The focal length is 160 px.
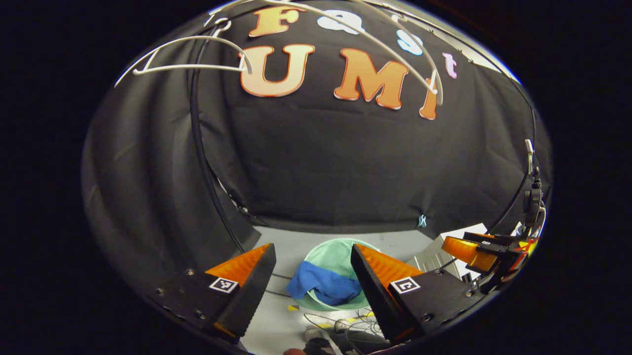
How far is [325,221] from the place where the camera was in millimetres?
1180

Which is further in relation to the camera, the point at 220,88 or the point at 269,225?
the point at 269,225

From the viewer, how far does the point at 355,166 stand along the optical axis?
844 mm

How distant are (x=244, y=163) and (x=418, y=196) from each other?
4.161ft

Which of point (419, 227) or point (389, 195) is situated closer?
point (389, 195)

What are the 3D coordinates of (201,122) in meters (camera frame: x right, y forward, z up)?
(-0.567, 0.581, 0.324)

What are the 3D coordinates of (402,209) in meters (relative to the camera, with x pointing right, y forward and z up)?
(0.708, 1.134, -0.273)

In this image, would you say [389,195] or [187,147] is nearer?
[187,147]

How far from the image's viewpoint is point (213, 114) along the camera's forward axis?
0.600m

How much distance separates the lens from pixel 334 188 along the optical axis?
0.948 m

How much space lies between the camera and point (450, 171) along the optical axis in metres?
0.921

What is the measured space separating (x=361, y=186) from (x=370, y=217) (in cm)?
40.4

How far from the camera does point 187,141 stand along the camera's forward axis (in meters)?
0.551

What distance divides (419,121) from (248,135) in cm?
92.5

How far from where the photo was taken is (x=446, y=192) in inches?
41.75

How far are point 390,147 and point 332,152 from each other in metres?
0.328

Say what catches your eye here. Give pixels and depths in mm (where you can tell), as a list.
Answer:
- bare white hanger [197,54]
- blue garment [324,287]: 516 mm
- black pole [203,161]: 265 mm
- round green laundry hamper [332,253]: 687 mm

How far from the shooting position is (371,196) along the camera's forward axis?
101.4cm
